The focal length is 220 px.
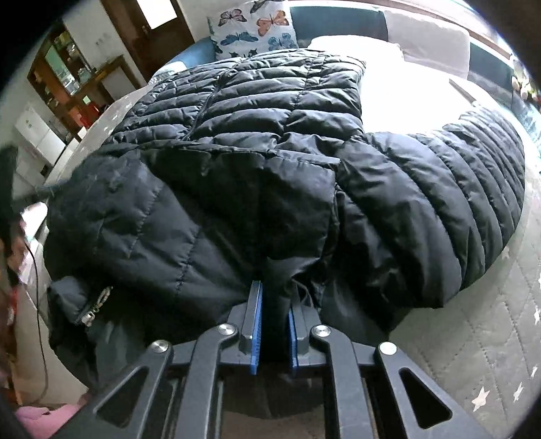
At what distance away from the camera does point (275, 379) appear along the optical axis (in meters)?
0.105

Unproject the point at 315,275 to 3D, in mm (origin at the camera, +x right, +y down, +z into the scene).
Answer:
(23, 29, 107)

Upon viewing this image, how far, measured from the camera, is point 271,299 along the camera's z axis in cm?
10.2

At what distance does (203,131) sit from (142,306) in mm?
181

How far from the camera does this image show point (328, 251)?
0.112 meters

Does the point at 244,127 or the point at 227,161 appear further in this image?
the point at 244,127

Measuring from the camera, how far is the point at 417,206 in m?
0.099

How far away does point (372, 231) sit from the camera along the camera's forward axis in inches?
4.19

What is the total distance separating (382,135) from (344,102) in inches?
2.78

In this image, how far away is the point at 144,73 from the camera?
1441mm

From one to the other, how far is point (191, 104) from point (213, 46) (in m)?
1.221

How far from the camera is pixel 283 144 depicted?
0.168 metres

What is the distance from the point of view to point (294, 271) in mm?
101

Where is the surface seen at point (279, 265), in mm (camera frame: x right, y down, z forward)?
(4, 23, 107)

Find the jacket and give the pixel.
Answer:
(236, 146)

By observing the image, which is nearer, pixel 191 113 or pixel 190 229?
pixel 190 229

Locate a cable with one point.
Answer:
(39, 304)

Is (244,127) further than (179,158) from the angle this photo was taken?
Yes

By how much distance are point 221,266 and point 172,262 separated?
0.030 meters
